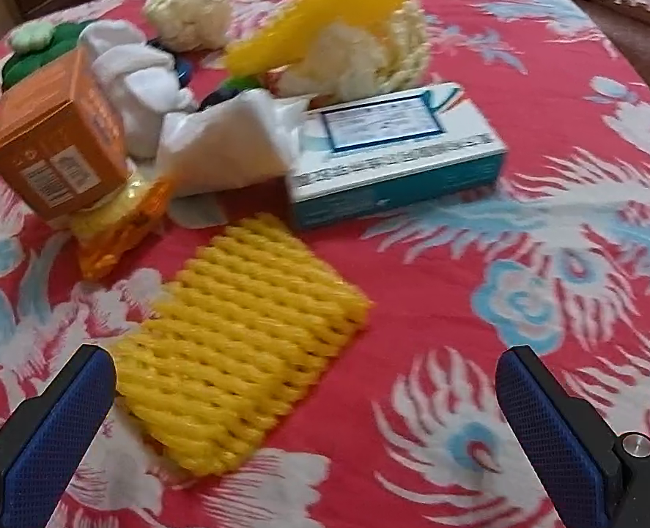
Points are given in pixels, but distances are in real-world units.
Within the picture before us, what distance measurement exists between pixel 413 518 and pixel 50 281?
0.559 feet

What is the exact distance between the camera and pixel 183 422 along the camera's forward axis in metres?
0.12

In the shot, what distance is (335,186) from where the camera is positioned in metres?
0.16

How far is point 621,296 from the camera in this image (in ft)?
0.48

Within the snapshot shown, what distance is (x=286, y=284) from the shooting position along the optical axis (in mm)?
146

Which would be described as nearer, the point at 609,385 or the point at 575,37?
the point at 609,385

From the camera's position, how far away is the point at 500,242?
16.6 cm

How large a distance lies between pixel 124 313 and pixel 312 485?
9.5 centimetres

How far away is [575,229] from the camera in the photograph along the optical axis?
16.5cm

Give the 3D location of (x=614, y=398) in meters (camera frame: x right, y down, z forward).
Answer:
(0.097, 0.048, 0.126)

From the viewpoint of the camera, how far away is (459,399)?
13.5cm

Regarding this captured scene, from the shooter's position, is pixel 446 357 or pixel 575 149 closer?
pixel 446 357

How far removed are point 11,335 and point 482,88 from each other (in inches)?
10.30

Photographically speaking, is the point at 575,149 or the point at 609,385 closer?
the point at 609,385

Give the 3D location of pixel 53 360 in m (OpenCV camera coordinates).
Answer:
(-0.105, 0.041, 0.153)

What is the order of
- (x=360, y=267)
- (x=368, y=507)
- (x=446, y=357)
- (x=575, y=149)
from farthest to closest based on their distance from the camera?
(x=575, y=149) → (x=360, y=267) → (x=446, y=357) → (x=368, y=507)

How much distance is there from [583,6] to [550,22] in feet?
1.20

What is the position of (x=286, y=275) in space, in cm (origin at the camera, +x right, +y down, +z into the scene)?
(-1.2, 0.4, 14.9)

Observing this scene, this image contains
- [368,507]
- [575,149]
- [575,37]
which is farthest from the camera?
[575,37]

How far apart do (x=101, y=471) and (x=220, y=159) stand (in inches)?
4.75

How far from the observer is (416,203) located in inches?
7.07

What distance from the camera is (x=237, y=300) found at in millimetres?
145

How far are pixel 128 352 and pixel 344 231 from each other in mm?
92
